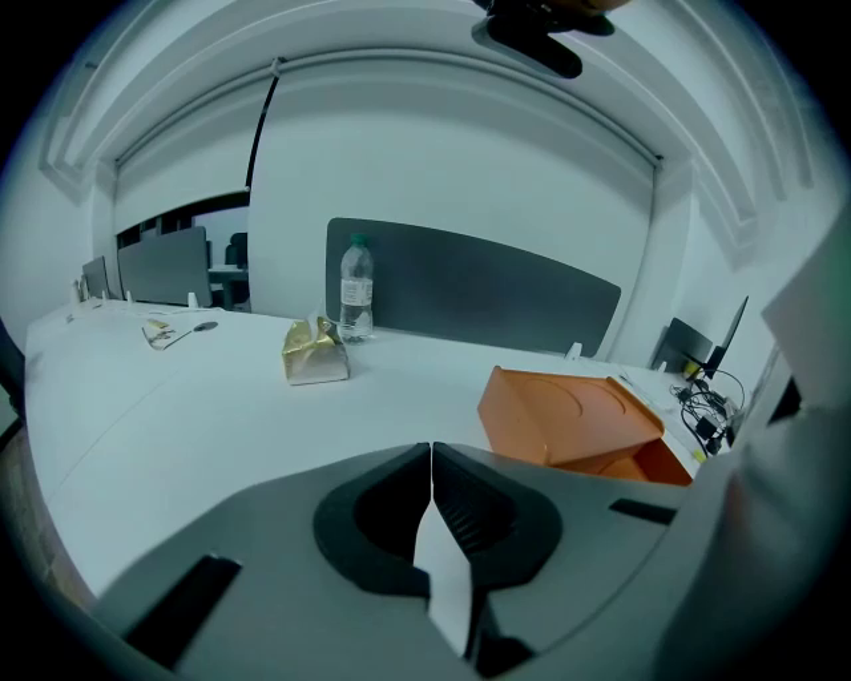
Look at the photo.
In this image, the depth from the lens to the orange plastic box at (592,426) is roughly 20cm.
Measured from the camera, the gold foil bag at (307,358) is 28cm away.
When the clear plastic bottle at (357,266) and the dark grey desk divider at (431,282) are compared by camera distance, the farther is the dark grey desk divider.
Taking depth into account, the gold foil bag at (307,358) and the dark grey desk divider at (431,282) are 31cm apart.
